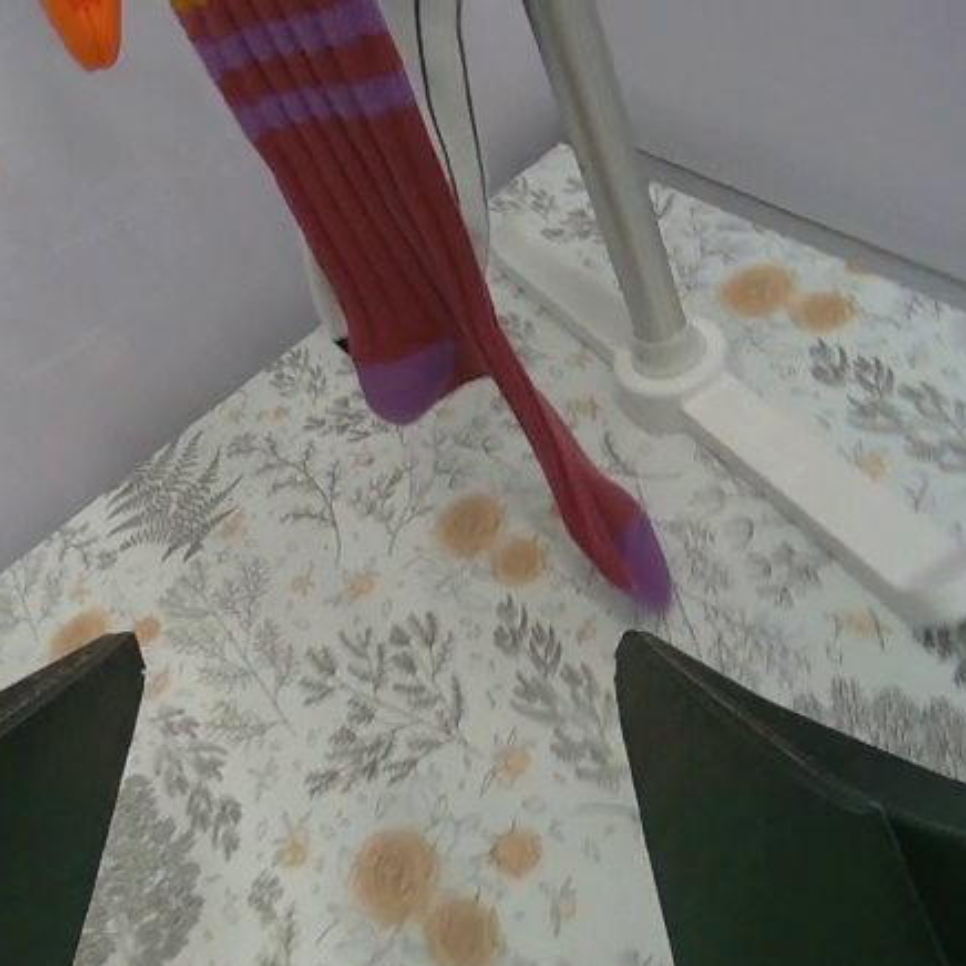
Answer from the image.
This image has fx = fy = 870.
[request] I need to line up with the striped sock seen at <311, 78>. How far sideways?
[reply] 0.019 m left.
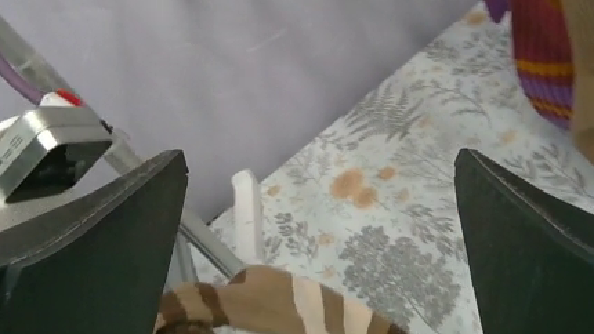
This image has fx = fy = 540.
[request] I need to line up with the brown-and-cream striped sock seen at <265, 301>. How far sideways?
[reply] 0.031 m left.
